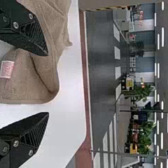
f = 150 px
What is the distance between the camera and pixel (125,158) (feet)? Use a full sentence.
The range from the camera to pixel (125,158) is 21.8 feet.
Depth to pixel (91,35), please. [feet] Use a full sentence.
Looking through the camera, pixel (91,35) is about 11.5 feet away.
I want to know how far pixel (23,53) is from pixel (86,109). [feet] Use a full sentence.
The vector from pixel (23,53) to pixel (86,109) has a length of 9.5 feet.
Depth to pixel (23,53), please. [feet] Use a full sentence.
The photo places pixel (23,53) at a depth of 1.0 feet.
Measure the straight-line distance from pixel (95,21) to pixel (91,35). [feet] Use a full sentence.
The estimated distance from pixel (91,35) to pixel (95,21) is 1.8 feet.
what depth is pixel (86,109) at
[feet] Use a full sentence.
In camera coordinates, pixel (86,109) has a depth of 10.3 feet.
